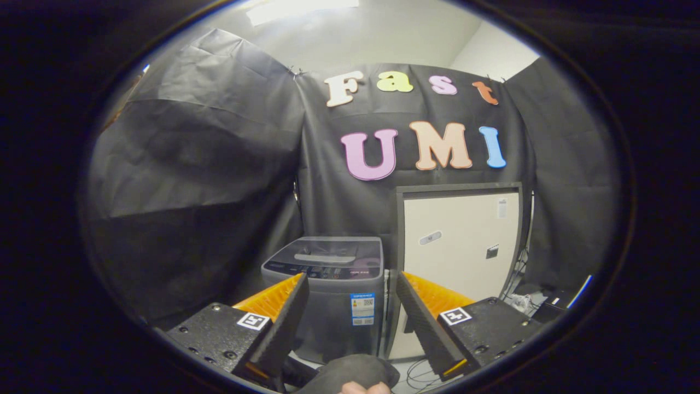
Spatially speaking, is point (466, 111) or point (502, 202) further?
point (466, 111)

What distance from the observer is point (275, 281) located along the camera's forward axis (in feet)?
1.32

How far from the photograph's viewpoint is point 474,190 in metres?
0.34

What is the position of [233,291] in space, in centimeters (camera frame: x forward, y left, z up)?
(45.2, 42.7, -35.1)

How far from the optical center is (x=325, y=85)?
0.87 metres

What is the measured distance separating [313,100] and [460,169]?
93.0 centimetres

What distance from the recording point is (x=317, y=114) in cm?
87.3

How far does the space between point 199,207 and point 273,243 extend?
0.36 m

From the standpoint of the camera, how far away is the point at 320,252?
595 millimetres

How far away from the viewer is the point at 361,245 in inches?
25.84

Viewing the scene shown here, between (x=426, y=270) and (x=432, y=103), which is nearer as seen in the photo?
(x=426, y=270)

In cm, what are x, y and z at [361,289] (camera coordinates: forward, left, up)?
(38.7, -1.6, -23.4)

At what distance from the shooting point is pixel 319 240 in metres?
0.73

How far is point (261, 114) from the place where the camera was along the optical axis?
56.6 cm

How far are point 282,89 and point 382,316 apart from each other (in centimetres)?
116.5

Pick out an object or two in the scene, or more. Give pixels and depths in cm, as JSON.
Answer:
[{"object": "grey top-loading washing machine", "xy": [333, 306], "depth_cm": 39.0}]

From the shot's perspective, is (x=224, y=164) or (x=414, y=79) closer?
(x=224, y=164)

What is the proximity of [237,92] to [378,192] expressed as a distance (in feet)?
2.69
